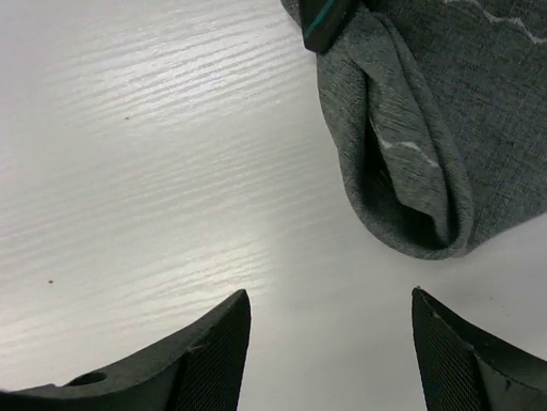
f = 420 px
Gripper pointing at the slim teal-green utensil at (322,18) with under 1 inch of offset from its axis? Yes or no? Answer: No
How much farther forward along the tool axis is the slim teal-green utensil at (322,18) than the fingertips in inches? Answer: Roughly 4.0 inches
